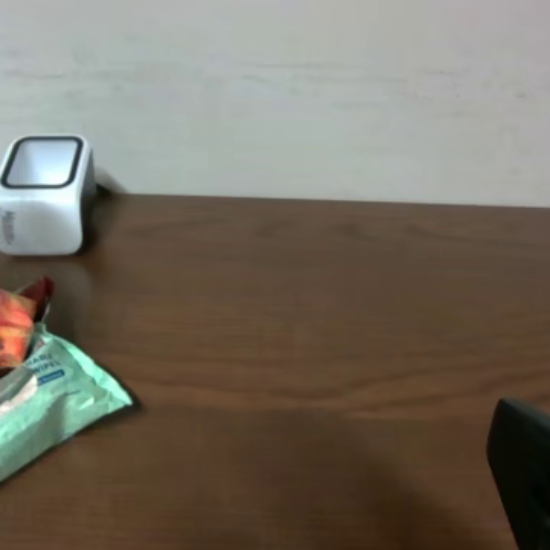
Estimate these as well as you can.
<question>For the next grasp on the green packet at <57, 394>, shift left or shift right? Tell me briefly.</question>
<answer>For alignment with the green packet at <57, 394>, the direction of travel is left.</answer>
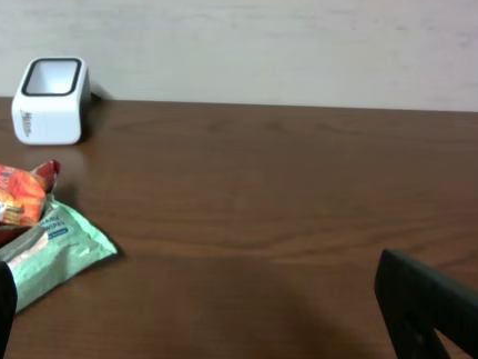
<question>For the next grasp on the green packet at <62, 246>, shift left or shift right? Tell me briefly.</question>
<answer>For alignment with the green packet at <62, 246>, the direction of travel is left.</answer>
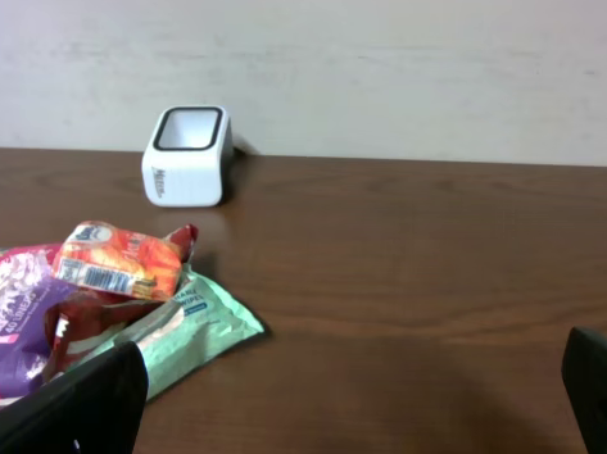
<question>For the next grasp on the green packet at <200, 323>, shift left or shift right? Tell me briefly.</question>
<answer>For alignment with the green packet at <200, 323>, the direction of travel is left.</answer>
